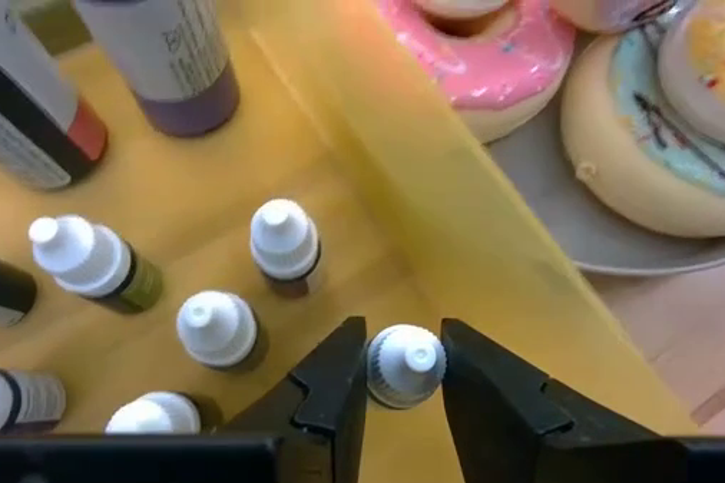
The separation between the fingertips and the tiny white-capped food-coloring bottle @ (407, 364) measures 0.8 in.
